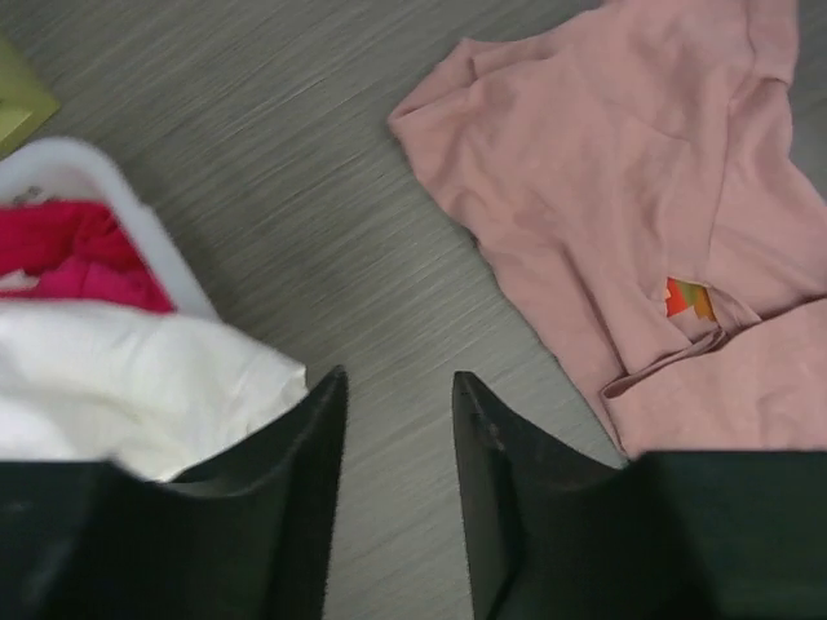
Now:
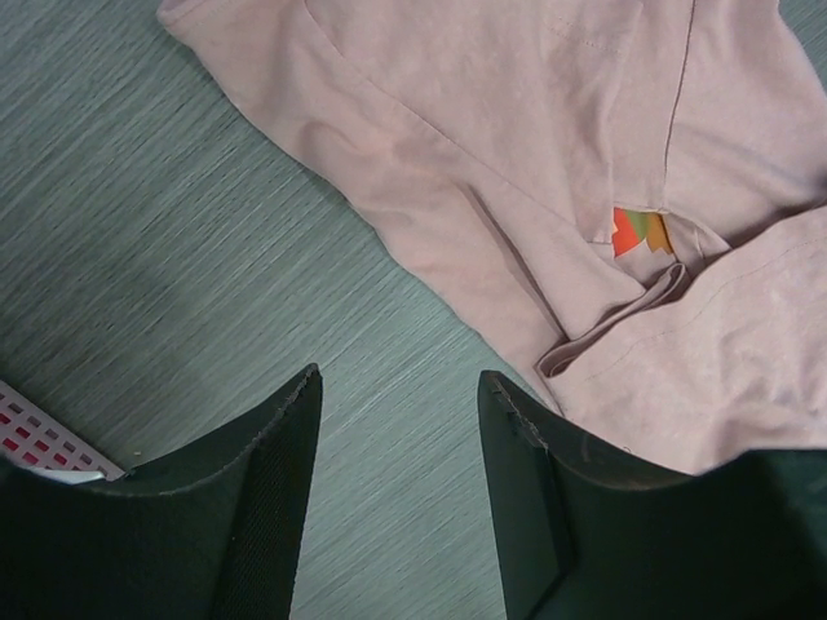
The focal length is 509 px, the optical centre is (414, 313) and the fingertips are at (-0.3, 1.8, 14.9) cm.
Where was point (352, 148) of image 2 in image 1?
[487, 211]
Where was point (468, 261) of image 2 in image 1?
[555, 301]
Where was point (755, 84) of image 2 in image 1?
[777, 204]
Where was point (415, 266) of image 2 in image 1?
[517, 299]
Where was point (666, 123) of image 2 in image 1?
[708, 222]
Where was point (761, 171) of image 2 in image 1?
[785, 266]
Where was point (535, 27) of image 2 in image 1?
[616, 150]
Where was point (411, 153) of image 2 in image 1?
[526, 219]
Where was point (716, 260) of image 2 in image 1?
[750, 327]
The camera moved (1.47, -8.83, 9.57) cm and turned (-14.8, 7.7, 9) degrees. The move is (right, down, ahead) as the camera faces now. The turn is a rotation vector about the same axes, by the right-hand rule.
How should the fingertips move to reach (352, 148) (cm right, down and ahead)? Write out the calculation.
Match in image 1: (487, 211)
Lens distortion: small
Without the rotation = (487, 211) rotated by (14.8, -7.7, -9) degrees = (392, 59)
Parallax in y = 59 - 148 = -89 px
Pixels from centre = 59 - 313 = -254 px
Depth = (focal length * move down - pixels from centre * move ahead) / parallax = (509 * (-8.83) - (-254) * 9.57) / (-89) = (-4494.47 - (-2430.78)) / (-89) = -2063.69 / (-89) = 23.2 cm
Right of the camera = (x - centre x) * depth / focal length = (352 - 414) * 23.2 / 509 = -2.8 cm
Down from the camera = (y - centre y) * depth / focal length = (148 - 313) * 23.2 / 509 = -7.5 cm
Offset = (right, down, depth) - fingertips = (-2.8, -7.5, 23.2) - (-0.3, 1.8, 14.9) = (-2.5, -9.3, 8.3) cm
Between the fingers? no
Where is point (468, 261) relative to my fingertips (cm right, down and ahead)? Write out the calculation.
Match in image 1: (555, 301)
Lens distortion: small
Without the rotation = (555, 301) rotated by (14.8, -7.7, -9) degrees = (474, 151)
Parallax in y = 151 - 261 = -110 px
Pixels from centre = 151 - 313 = -162 px
Depth = (focal length * move down - pixels from centre * move ahead) / parallax = (509 * (-8.83) - (-162) * 9.57) / (-110) = (-4494.47 - (-1550.34)) / (-110) = -2944.13 / (-110) = 26.8 cm
Right of the camera = (x - centre x) * depth / focal length = (468 - 414) * 26.8 / 509 = 2.8 cm
Down from the camera = (y - centre y) * depth / focal length = (261 - 313) * 26.8 / 509 = -2.7 cm
Offset = (right, down, depth) - fingertips = (2.8, -2.7, 26.8) - (-0.3, 1.8, 14.9) = (3.1, -4.5, 11.9) cm
Between the fingers? no
